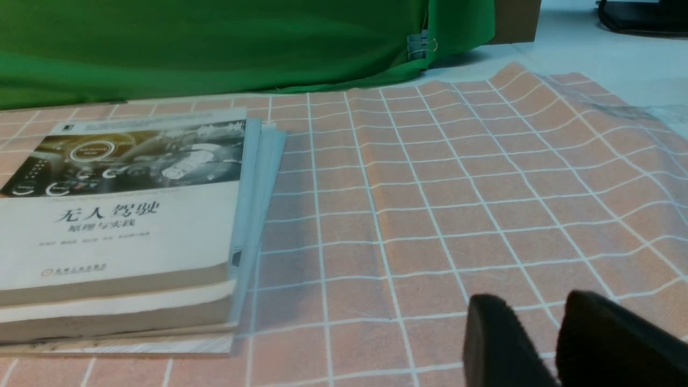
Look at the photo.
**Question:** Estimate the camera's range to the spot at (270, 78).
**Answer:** about 58.6cm

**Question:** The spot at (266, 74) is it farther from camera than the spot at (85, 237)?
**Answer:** yes

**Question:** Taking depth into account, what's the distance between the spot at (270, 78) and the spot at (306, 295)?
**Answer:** about 35.9cm

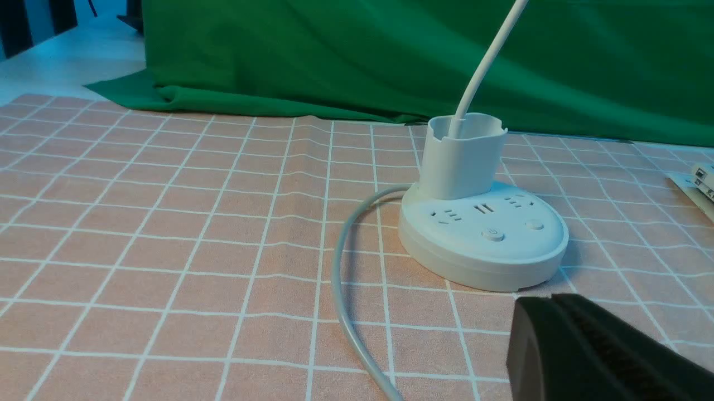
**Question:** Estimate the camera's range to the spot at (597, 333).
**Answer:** about 9.8cm

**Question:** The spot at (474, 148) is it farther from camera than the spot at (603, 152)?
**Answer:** no

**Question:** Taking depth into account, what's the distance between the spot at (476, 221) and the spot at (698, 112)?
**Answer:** about 44.5cm

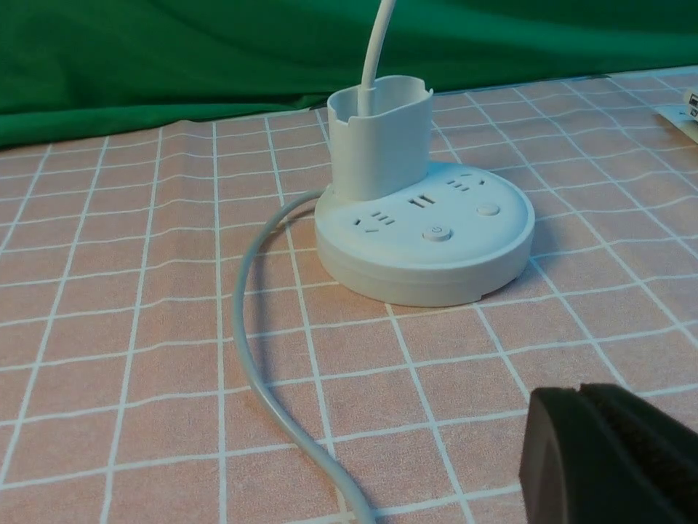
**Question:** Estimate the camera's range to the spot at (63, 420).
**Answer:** about 30.3cm

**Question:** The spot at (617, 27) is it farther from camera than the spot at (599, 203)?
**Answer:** yes

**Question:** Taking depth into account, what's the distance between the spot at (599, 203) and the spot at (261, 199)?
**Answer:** about 23.5cm

